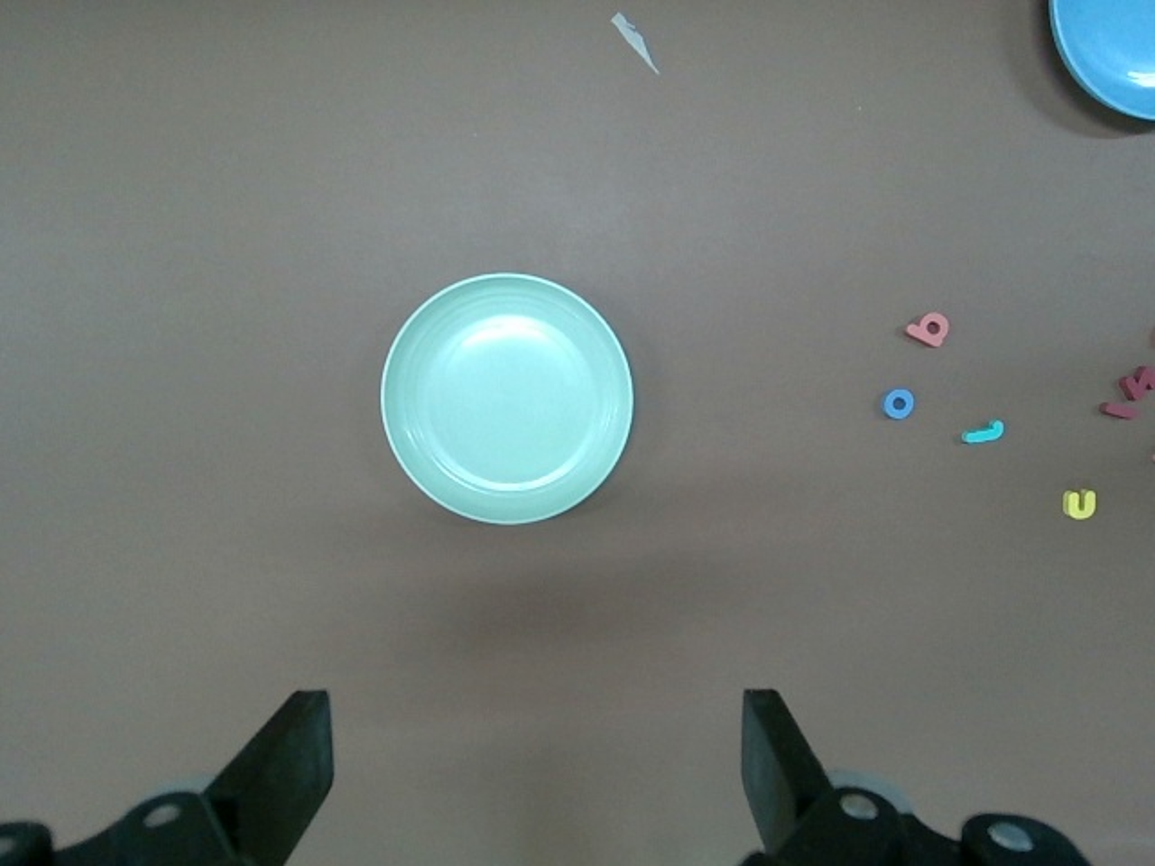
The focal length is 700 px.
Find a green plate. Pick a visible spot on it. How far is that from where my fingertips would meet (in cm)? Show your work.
Where the fingertips would meet: pixel (539, 705), depth ≈ 16.4 cm
Green plate: pixel (508, 388), depth ≈ 56.7 cm
Forward = object depth − fingertip depth = 56.7 − 16.4 = 40.3 cm
Right of the fingertips ≈ -5.0 cm
Down from the fingertips ≈ -10.4 cm
Distance = √(forward² + right² + down²) = √(40.3² + (-5.0)² + (-10.4)²) = 41.9 cm
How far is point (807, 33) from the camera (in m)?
0.542
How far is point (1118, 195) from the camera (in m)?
0.567
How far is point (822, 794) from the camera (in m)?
0.111
